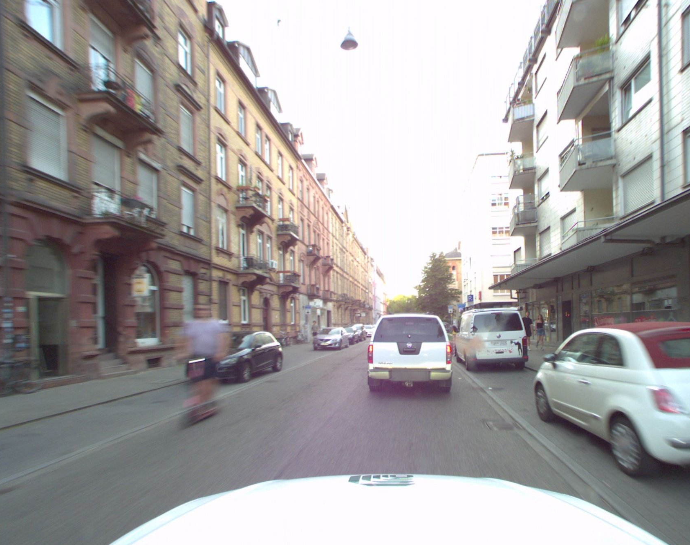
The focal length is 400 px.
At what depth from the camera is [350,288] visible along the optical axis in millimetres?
62320

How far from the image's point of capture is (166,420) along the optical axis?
22.7 feet

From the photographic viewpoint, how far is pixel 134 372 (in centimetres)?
1296

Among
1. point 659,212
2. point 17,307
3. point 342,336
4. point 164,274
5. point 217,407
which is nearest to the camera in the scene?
point 217,407

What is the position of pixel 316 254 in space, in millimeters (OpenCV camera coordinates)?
(-2399, -1474, 36369)

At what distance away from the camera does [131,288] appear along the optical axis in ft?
44.9

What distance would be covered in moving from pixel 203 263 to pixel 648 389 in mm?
17791

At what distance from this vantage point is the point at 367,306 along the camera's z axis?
76126 mm

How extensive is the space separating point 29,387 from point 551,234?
1985cm

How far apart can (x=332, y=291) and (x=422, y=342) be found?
1422 inches

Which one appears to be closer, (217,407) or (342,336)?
(217,407)

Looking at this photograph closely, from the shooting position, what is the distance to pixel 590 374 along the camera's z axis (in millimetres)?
4357

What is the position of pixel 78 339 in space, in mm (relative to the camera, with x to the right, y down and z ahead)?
(-7390, 1918, 11562)

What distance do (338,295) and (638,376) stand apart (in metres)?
47.7

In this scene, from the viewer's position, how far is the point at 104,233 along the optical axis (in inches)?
472

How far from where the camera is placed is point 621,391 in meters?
3.74

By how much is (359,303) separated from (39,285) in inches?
2044

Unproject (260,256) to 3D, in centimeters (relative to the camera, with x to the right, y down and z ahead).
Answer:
(-522, -86, 2614)

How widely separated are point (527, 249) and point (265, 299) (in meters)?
16.6

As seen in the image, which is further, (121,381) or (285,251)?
(285,251)

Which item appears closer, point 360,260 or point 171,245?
point 171,245

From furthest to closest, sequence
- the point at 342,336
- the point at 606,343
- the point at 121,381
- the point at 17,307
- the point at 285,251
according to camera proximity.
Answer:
1. the point at 285,251
2. the point at 342,336
3. the point at 121,381
4. the point at 17,307
5. the point at 606,343

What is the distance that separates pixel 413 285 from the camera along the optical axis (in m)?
63.3
